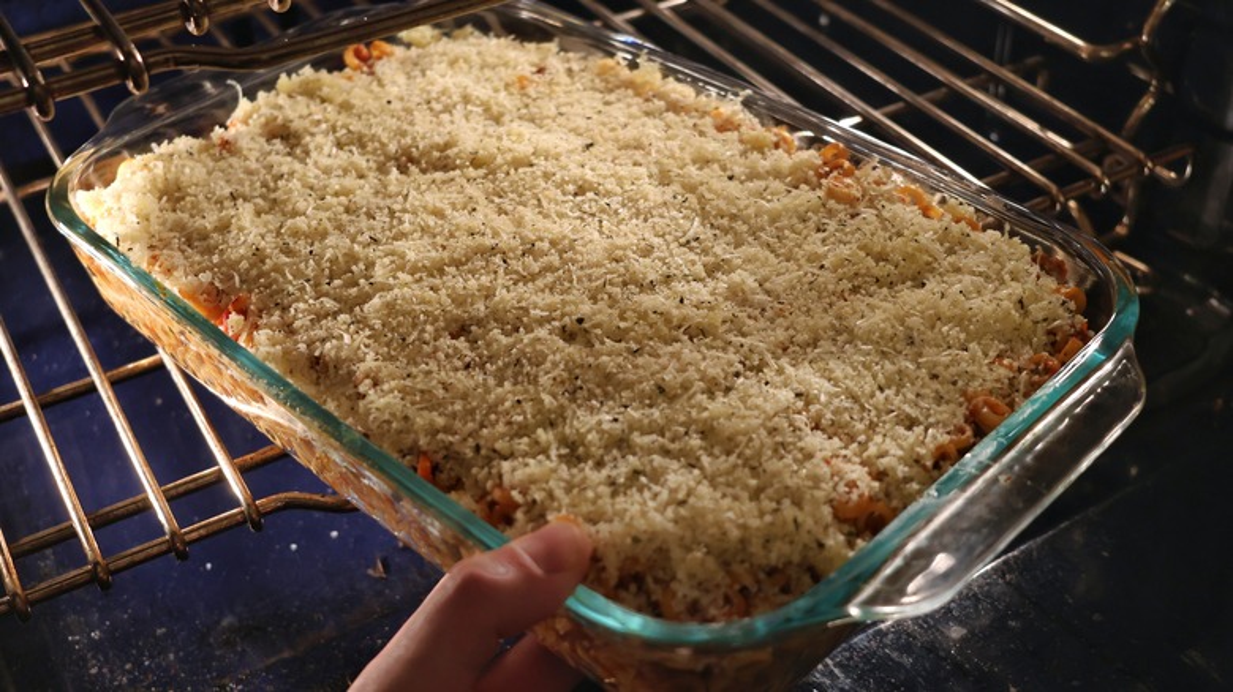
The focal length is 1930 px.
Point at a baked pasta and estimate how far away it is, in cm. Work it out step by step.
Position in the image: (606, 305)
Endpoints: (124, 171), (1001, 416)
Apparent size = sqrt((1001 - 124)^2 + (416 - 171)^2) = 911 px
Actual size: about 28.9 cm
Distance = focal length * actual size / apparent size = 1930 * 28.9 / 911 = 61.2 cm
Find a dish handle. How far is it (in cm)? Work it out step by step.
Position in the image: (1006, 493)
Endpoints: (863, 620), (1138, 370)
Apparent size = sqrt((1138 - 863)^2 + (620 - 370)^2) = 372 px
Actual size: about 10.2 cm
Distance = focal length * actual size / apparent size = 1930 * 10.2 / 372 = 52.9 cm
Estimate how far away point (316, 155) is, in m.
0.682
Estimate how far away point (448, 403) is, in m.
0.573
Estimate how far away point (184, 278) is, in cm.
63.1
